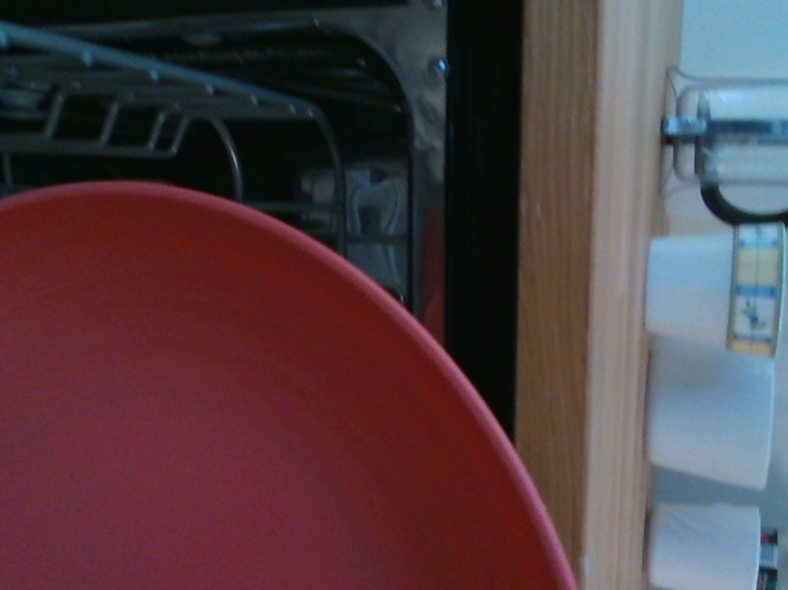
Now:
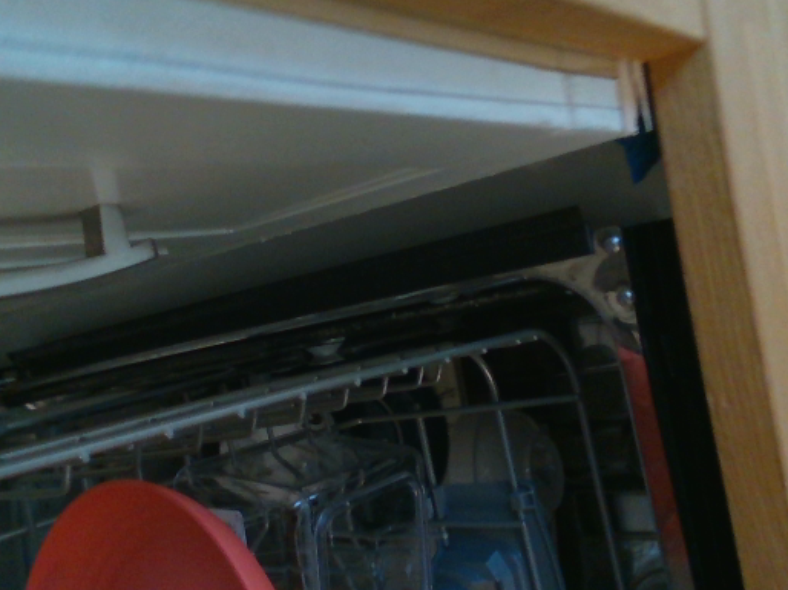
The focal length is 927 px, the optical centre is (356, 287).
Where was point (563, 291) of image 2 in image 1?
[355, 61]
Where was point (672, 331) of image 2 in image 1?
[476, 129]
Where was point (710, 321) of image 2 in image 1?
[551, 100]
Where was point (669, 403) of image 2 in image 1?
[453, 213]
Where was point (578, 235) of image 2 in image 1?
out of view
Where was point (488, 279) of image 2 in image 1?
[268, 18]
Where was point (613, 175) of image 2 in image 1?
out of view
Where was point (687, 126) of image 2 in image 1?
out of view
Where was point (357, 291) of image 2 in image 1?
[86, 0]
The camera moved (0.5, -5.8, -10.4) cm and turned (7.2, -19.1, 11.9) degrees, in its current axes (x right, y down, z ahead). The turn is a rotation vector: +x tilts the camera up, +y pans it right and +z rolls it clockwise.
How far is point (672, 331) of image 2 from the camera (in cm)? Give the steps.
Same point in image 1: (476, 129)
Lens distortion: small
Without the rotation = (476, 129) rotated by (-7.2, 19.1, -11.9) degrees = (783, 180)
Parallax in y = 180 - 331 = -151 px
Pixels from centre = 180 - 287 = -107 px
Depth = (focal length · move down - pixels from centre · move ahead) / parallax = (927 · (-5.8) - (-107) · (-10.4)) / (-151) = (-5376.6 - 1112.8) / (-151) = -6489.4 / (-151) = 43.0 cm
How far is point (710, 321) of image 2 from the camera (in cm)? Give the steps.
Same point in image 1: (551, 100)
Lens distortion: small
Without the rotation = (551, 100) rotated by (-7.2, 19.1, -11.9) degrees = (864, 128)
Parallax in y = 128 - 321 = -193 px
Pixels from centre = 128 - 287 = -159 px
Depth = (focal length · move down - pixels from centre · move ahead) / parallax = (927 · (-5.8) - (-159) · (-10.4)) / (-193) = (-5376.6 - 1653.6) / (-193) = -7030.2 / (-193) = 36.4 cm
